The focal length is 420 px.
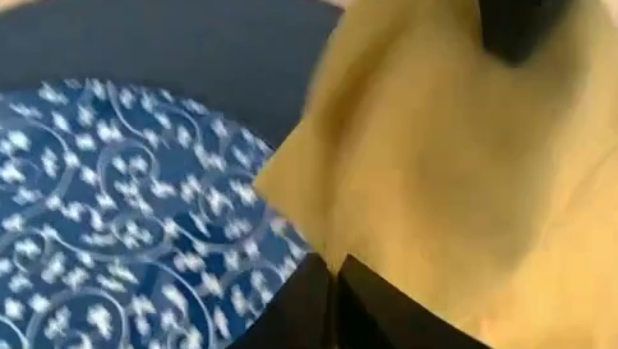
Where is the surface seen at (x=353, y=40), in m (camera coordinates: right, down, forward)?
(0.015, -0.046, 0.146)

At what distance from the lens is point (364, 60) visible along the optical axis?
14.7cm

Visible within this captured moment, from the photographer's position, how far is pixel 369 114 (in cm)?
14.7

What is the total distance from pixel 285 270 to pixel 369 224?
0.045m

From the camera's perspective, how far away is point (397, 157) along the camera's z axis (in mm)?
154

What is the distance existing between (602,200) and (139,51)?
0.236m

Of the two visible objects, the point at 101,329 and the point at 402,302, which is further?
the point at 101,329

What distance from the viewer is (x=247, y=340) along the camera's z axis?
5.9 centimetres

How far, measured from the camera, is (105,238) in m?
0.163

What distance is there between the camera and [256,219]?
0.569 ft

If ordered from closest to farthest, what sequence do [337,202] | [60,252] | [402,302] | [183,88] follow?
[402,302] < [337,202] < [60,252] < [183,88]

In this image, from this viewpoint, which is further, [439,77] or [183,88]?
[183,88]

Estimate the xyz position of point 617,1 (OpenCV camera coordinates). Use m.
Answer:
(0.203, -0.113, 0.286)

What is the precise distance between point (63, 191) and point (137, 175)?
0.030 meters

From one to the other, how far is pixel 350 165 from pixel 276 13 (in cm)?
12.1

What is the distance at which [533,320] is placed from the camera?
182mm

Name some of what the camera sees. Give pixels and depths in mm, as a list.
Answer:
- patterned bowl (96, 235): 163 mm
- cloth (490, 209): 173 mm

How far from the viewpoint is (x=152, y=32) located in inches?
8.12
